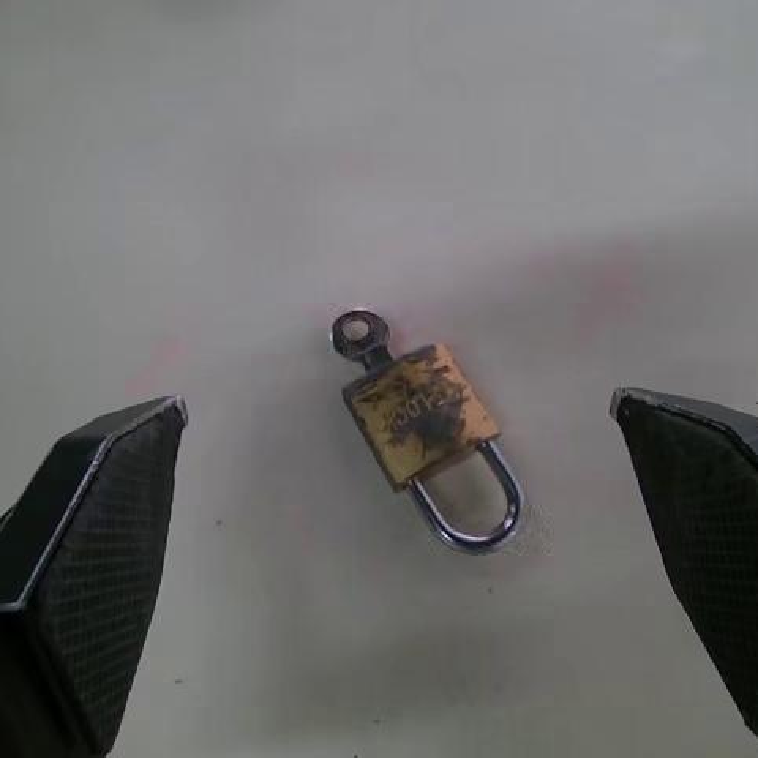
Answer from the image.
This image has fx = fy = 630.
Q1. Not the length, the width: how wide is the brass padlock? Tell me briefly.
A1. Roughly 2.2 cm.

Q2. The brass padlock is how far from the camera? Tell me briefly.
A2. Roughly 11.8 cm.

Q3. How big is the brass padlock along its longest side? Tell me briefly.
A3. Around 5.5 cm long.

